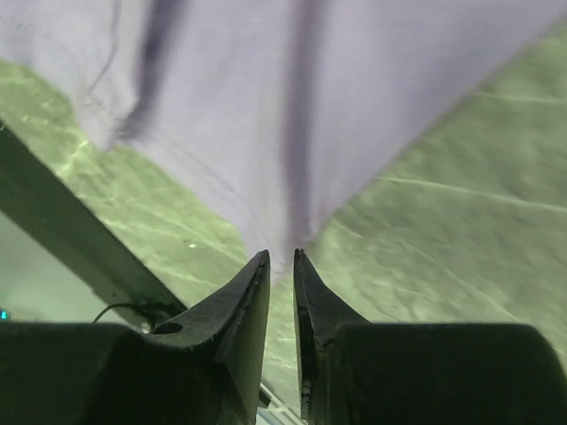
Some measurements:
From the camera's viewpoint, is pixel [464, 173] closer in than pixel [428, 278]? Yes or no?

yes

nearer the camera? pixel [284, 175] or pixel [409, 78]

pixel [409, 78]

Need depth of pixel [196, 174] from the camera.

roughly 0.194 m

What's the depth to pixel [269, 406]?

roughly 0.449 m

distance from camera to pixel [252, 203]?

roughly 0.193 m

